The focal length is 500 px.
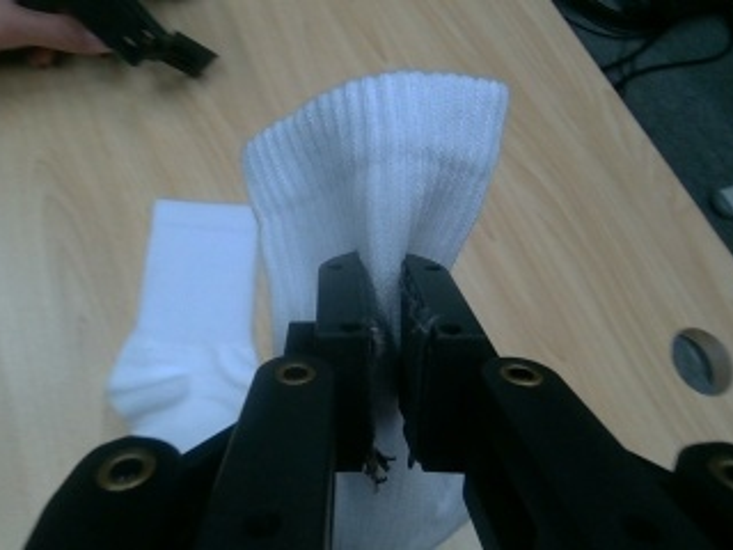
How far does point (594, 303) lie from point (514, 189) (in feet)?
0.34

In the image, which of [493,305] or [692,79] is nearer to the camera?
[493,305]

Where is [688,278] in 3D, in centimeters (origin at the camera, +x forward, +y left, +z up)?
(40.8, -25.1, -0.3)

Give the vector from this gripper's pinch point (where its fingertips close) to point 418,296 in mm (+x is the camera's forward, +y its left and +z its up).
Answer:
(-22, -9, 3)

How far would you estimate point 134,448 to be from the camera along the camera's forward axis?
59mm

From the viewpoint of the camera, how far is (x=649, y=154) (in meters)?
0.45

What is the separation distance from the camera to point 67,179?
12.59 inches

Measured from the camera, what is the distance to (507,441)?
64 millimetres

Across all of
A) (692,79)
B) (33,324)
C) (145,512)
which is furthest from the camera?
(692,79)

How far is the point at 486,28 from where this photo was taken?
0.46m

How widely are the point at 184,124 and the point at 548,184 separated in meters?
0.29

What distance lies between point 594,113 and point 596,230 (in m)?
0.12

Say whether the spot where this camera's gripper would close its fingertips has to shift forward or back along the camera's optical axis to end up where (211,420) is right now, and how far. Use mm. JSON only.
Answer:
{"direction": "forward", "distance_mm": 173}

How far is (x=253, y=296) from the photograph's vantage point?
1.048 feet

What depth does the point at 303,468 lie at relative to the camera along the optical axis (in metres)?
0.06

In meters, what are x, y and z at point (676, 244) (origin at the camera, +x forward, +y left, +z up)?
(0.419, -0.249, 0.025)

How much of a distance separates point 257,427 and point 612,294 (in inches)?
14.98

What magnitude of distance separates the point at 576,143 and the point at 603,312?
150 mm

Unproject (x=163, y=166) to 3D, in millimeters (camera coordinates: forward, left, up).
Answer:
(340, 143, 77)

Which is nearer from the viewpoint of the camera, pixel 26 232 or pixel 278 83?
pixel 26 232

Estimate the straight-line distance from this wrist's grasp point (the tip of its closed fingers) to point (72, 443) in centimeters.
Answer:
24.3

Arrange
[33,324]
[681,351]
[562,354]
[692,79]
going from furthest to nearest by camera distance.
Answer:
[692,79] > [681,351] > [562,354] > [33,324]

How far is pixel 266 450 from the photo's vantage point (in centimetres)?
5.7

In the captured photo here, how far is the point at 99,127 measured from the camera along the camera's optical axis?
339 mm

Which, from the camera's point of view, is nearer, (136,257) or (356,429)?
(356,429)

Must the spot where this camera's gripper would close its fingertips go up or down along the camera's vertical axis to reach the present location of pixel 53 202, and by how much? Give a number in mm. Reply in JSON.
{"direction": "up", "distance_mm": 54}

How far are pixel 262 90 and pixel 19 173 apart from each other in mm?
181
